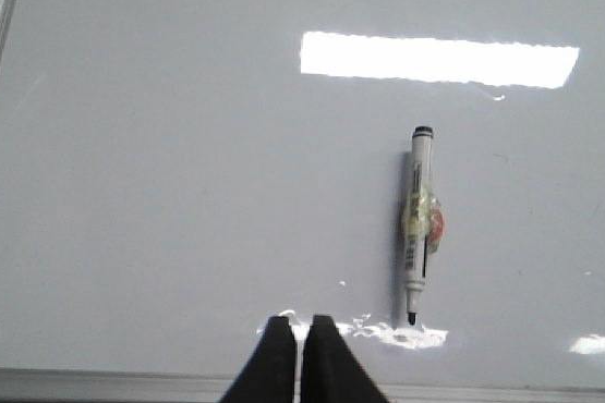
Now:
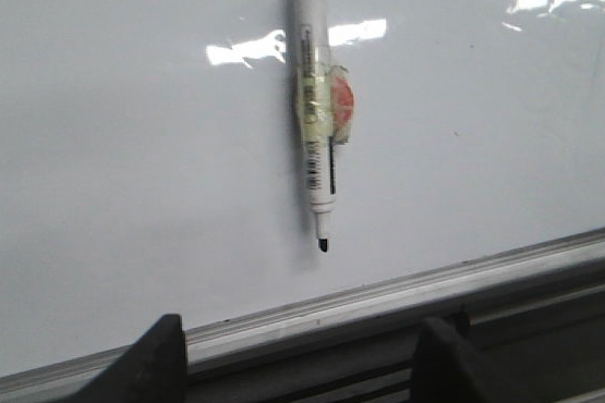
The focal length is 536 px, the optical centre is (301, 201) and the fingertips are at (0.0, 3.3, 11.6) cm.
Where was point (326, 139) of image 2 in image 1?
[423, 235]
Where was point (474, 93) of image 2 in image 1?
[534, 244]
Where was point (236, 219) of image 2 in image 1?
[344, 292]
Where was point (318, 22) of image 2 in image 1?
[427, 160]
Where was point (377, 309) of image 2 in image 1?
out of view
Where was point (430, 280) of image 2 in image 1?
[495, 394]
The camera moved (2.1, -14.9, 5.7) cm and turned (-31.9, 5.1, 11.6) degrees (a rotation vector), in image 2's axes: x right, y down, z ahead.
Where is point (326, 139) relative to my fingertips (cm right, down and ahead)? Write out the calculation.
Same point in image 1: (423, 235)
Lens distortion: small
Corrected for the turn = (423, 235) rotated by (31.9, -5.1, -11.6) degrees = (358, -108)
Disparity in y = -108 - 139 = -247 px
Pixels from centre = -108 - 201 = -309 px
Depth = (focal length * move down - pixels from centre * move ahead) / disparity = (536 * (-14.9) - (-309) * 5.7) / (-247) = (-7986.4 - (-1761.3)) / (-247) = -6225.1 / (-247) = 25.2 cm
Right of the camera = (x - centre x) * depth / focal length = (326 - 301) * 25.2 / 536 = 1.2 cm
Down from the camera = (y - centre y) * depth / focal length = (139 - 201) * 25.2 / 536 = -2.9 cm
From the fingertips = (right, down, depth) - fingertips = (1.2, -2.9, 25.2) - (0.0, 3.3, 11.6) = (1.2, -6.2, 13.6) cm
Would the fingertips close on that exact spot? no
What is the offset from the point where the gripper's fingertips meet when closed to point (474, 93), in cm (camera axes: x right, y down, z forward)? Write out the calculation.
Same point in image 1: (534, 244)
Lens distortion: small
Corrected for the turn = (534, 244) rotated by (31.9, -5.1, -11.6) degrees = (479, -121)
Disparity in y = -121 - 93 = -214 px
Pixels from centre = -121 - 201 = -322 px
Depth = (focal length * move down - pixels from centre * move ahead) / disparity = (536 * (-14.9) - (-322) * 5.7) / (-214) = (-7986.4 - (-1835.4)) / (-214) = -6151 / (-214) = 28.7 cm
Right of the camera = (x - centre x) * depth / focal length = (474 - 301) * 28.7 / 536 = 9.3 cm
Down from the camera = (y - centre y) * depth / focal length = (93 - 201) * 28.7 / 536 = -5.8 cm
From the fingertips = (right, down, depth) - fingertips = (9.3, -5.8, 28.7) - (0.0, 3.3, 11.6) = (9.3, -9.1, 17.1) cm
Would the fingertips close on that exact spot? no
